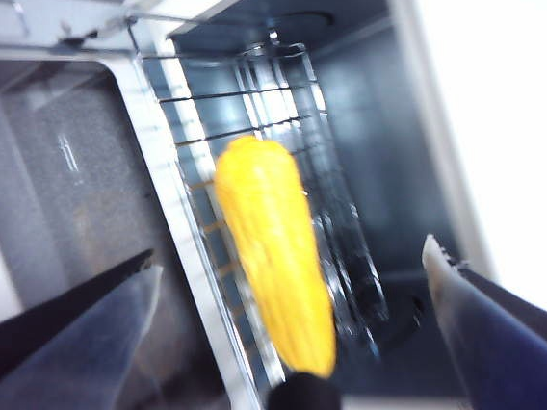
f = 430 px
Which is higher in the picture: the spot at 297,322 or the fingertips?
The fingertips.
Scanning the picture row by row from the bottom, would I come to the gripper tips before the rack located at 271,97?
Yes.
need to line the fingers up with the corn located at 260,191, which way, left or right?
Left.
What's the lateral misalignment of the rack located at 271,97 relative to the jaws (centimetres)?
2.2 centimetres to the left.
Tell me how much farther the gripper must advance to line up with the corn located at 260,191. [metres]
Approx. 0.081 metres.
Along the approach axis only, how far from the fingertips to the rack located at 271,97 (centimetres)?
Approx. 26.4 centimetres.
